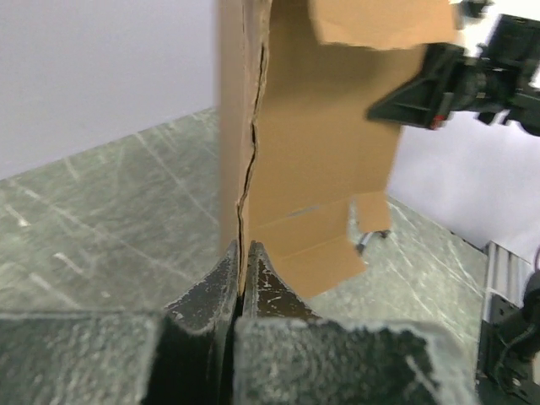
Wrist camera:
[request] Please report the distance between the lens and pixel column 435, row 150. In millimeters, please. No need to be exact.
[reply] 809
[request] Work out which of pixel column 408, row 169 and pixel column 358, row 98 is closer to the camera.
[reply] pixel column 358, row 98
[request] depth from camera for pixel column 58, row 242
In millimeters, please. No need to be exact.
[reply] 471
